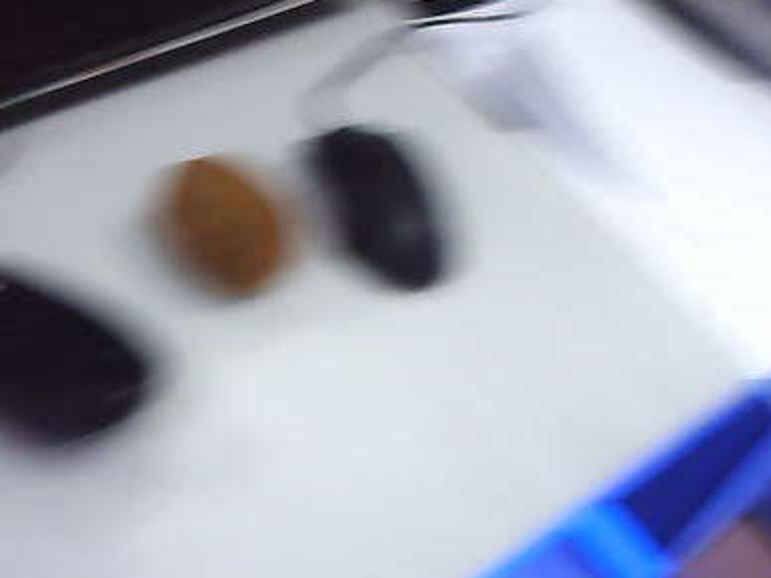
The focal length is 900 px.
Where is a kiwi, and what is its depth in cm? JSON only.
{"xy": [221, 223], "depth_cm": 40.8}
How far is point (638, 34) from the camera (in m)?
0.71
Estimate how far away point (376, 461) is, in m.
0.40
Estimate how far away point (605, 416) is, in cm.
44.9
